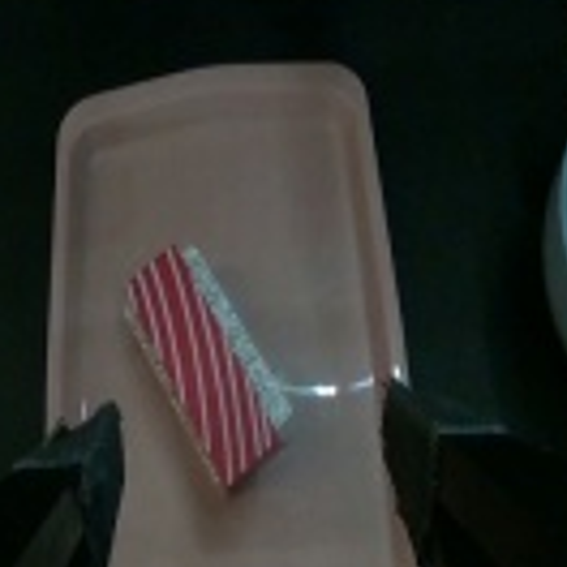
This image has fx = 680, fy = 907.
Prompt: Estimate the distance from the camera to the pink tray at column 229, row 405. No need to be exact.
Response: ~24 centimetres

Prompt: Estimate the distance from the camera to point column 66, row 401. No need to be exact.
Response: ~28 centimetres

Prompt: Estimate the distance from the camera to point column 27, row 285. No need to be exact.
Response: ~30 centimetres

